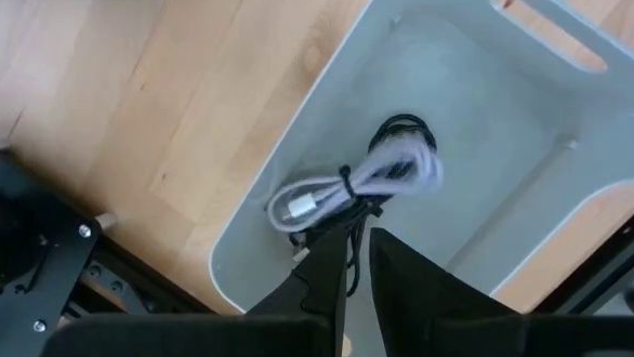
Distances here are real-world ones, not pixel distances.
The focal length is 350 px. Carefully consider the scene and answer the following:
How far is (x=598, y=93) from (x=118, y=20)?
0.296 metres

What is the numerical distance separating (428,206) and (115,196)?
0.237 meters

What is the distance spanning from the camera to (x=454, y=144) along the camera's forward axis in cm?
23.2

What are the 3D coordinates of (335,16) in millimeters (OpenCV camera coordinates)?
(12, -106, 231)

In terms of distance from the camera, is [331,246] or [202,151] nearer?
[331,246]

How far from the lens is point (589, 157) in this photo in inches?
7.70

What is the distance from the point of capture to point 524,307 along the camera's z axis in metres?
0.261

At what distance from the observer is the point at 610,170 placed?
0.175 m

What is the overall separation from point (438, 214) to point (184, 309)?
8.02 inches

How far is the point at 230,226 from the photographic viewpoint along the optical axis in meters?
0.180

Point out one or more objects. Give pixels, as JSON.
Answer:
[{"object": "bin", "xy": [293, 171]}]

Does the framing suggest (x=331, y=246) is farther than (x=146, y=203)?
No

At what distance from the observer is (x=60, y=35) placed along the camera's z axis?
0.249 meters

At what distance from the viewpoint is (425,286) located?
2.66 inches

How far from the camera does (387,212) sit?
0.249 meters

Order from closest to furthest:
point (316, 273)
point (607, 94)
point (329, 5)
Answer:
point (316, 273) → point (607, 94) → point (329, 5)

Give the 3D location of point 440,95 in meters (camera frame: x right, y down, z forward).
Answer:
(0.080, -0.053, 0.226)

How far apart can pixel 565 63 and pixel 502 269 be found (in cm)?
11.8
